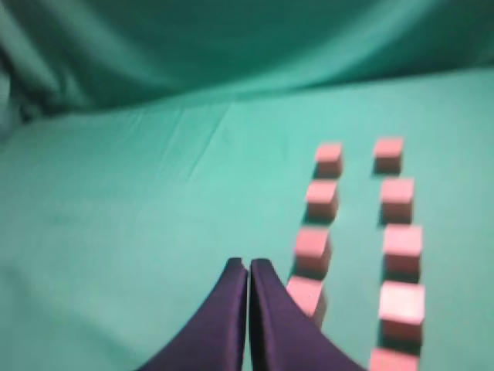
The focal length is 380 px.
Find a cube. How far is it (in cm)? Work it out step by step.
Location: (402, 303)
Edge pixels: (398, 339), (404, 283)
Span in the image = √((404 - 398)² + (339 - 283)²) = 56 px
Physical span ≈ 4.4 cm
Distance from the camera = focal length · physical span / span in the image = 380 · 4.4 / 56 = 29.9 cm
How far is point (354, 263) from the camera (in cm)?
36.9
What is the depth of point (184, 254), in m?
0.43
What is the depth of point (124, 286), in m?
0.42
